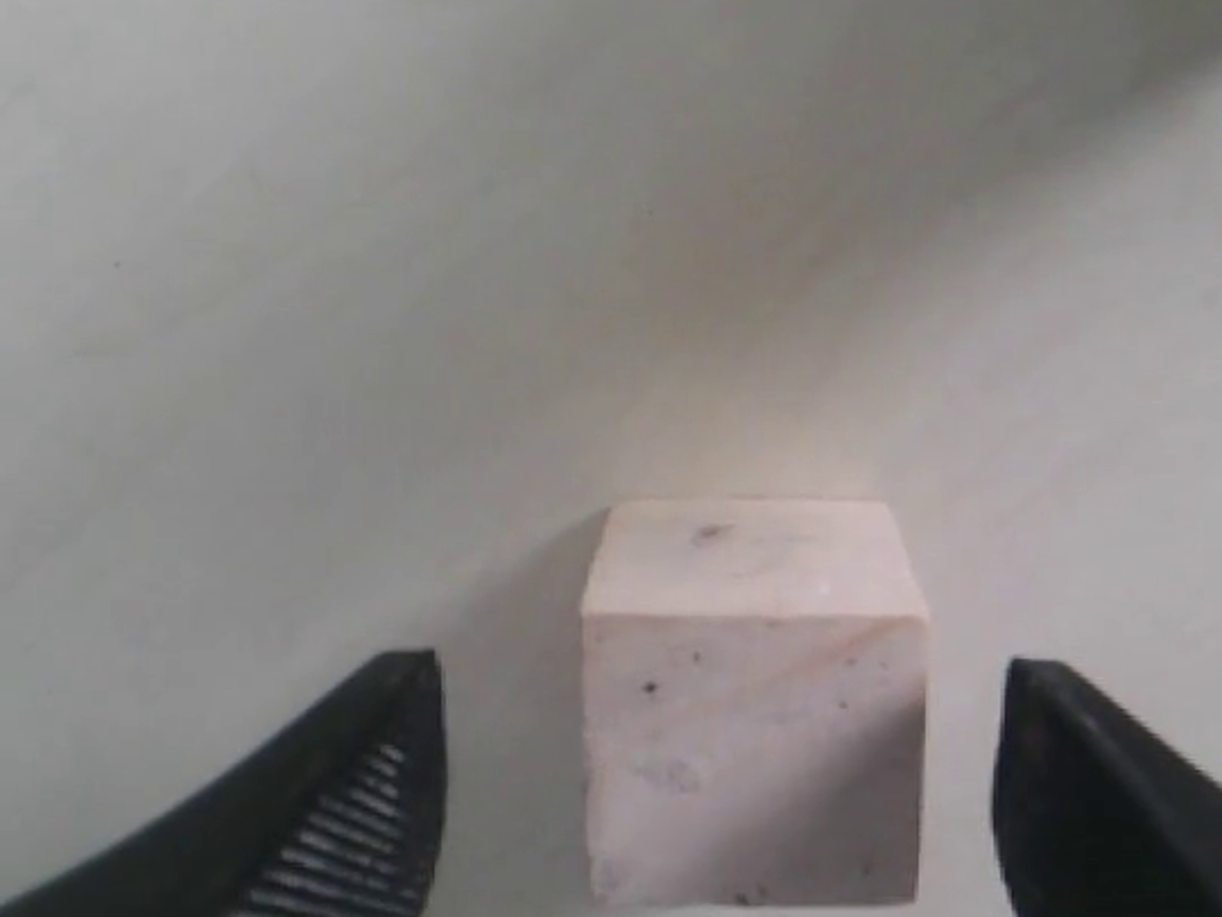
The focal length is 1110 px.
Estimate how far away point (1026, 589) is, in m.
0.166
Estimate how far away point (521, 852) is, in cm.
17.9
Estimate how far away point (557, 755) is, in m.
0.175
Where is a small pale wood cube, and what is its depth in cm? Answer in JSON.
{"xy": [756, 628], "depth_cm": 12.6}
